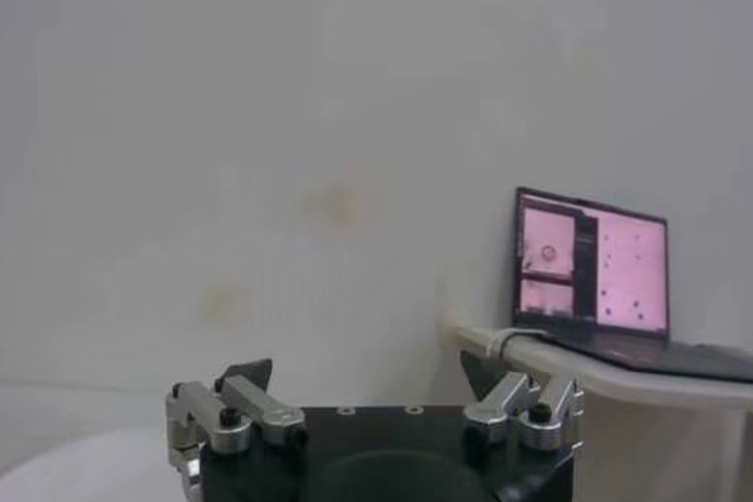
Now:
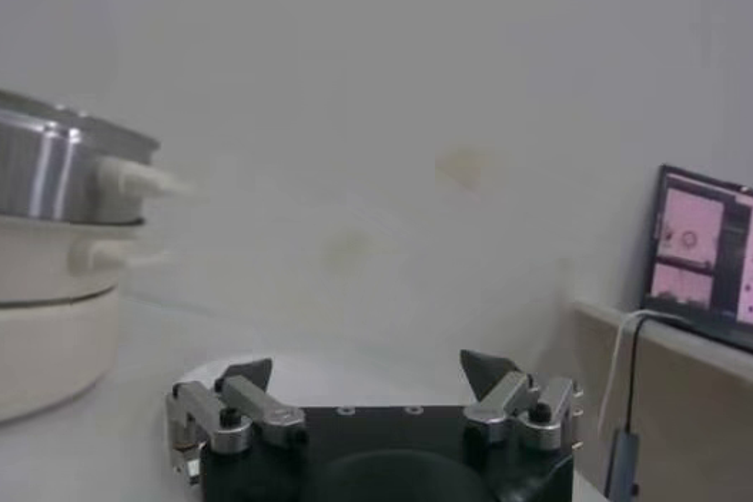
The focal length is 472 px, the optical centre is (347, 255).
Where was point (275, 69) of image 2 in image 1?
[125, 122]
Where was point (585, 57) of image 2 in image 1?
[435, 93]
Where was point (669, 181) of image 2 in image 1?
[525, 202]
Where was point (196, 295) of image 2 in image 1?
[55, 369]
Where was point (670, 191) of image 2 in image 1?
[527, 211]
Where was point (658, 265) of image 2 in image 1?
[524, 281]
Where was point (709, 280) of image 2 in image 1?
[569, 289]
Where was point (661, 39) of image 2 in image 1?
[501, 73]
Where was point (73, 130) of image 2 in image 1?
out of view
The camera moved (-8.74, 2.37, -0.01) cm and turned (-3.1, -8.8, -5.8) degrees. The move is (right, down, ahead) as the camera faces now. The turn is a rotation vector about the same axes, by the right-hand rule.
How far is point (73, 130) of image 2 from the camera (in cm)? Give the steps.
Match in image 1: out of view, so can't triangulate
Depth by eye ≈ 31.1 cm
